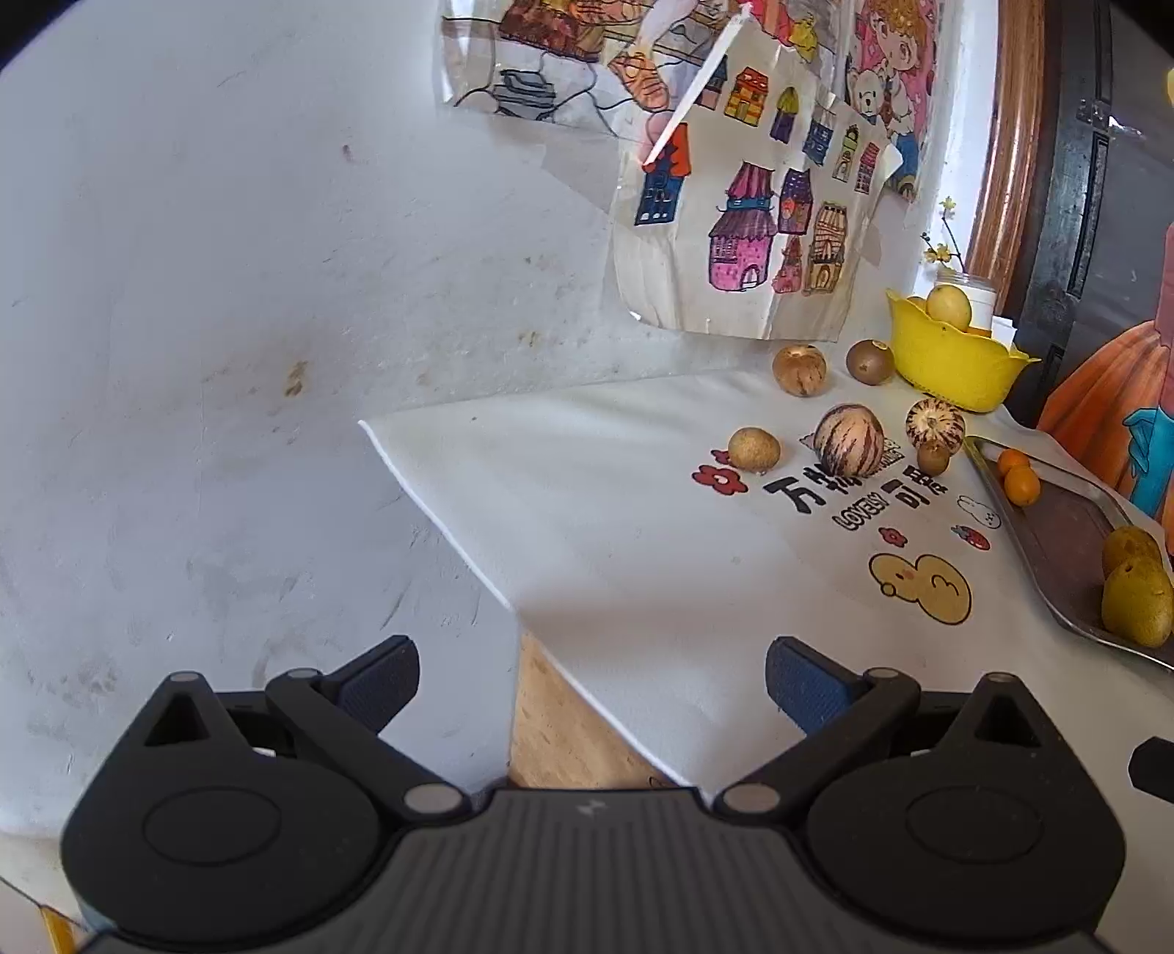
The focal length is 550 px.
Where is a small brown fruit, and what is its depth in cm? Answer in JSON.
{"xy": [754, 448], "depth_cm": 29.3}
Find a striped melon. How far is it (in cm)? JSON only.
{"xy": [850, 441], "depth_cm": 30.8}
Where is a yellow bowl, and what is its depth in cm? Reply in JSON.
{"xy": [947, 368], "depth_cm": 51.1}
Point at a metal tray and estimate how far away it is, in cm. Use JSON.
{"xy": [1057, 544], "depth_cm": 30.6}
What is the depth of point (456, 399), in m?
0.323
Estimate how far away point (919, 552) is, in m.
0.265
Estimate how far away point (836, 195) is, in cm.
43.4
